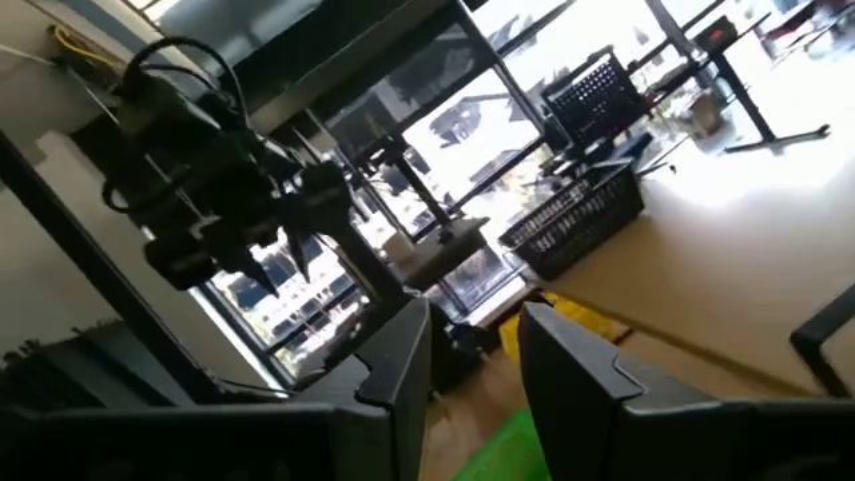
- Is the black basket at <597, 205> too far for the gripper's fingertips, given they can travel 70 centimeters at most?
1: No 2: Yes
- 1
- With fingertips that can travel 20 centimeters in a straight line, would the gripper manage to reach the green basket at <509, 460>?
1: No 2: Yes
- 1
